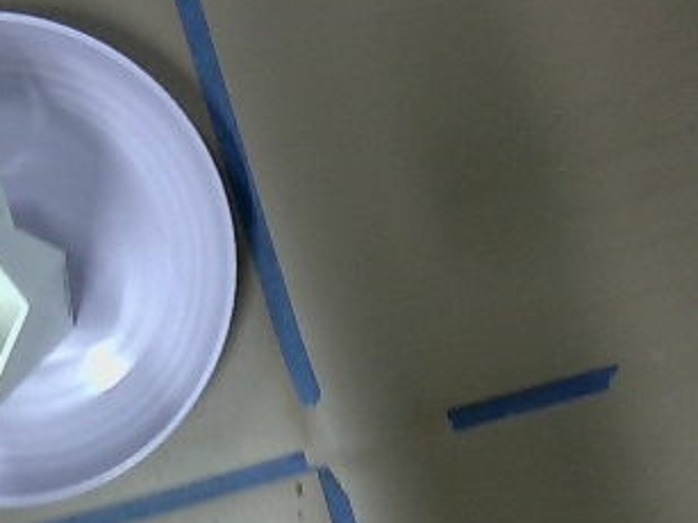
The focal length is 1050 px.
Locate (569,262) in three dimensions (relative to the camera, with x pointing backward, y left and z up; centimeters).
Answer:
(-44.5, -9.2, -0.1)

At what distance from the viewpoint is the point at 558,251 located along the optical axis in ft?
1.46

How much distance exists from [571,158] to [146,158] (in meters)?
0.18

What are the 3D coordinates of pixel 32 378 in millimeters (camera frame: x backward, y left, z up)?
(-445, 135, -50)

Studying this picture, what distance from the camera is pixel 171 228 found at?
43.9 centimetres

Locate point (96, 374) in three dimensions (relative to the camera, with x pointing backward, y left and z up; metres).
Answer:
(-0.445, 0.108, -0.048)

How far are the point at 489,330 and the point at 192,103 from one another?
157 millimetres

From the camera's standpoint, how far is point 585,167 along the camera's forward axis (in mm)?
443

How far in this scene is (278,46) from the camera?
44.2cm

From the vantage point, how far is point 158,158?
1.428 ft

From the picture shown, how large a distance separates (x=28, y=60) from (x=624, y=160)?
0.25 metres

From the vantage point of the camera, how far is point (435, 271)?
44.5 cm

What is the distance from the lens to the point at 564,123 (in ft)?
1.45

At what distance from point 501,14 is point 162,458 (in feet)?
0.77

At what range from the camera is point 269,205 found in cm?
44.4

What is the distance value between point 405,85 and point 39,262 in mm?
164

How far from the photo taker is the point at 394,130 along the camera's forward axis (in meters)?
0.44

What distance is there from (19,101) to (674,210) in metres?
0.28
